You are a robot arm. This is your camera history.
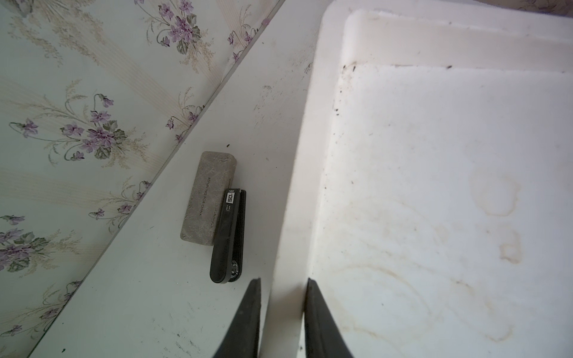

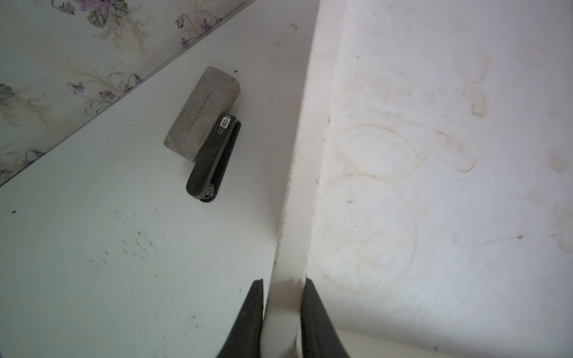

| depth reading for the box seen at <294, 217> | 0.09 meters |
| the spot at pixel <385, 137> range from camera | 0.13 meters |
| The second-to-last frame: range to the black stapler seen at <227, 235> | 0.33 meters |
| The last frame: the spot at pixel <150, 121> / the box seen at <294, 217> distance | 0.42 meters |
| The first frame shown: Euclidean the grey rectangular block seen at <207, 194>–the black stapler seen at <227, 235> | 0.09 meters |
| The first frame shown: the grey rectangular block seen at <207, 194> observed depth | 0.37 meters |
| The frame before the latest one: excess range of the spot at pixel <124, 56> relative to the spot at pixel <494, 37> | 0.21 meters |
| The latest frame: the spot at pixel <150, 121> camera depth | 0.39 meters |
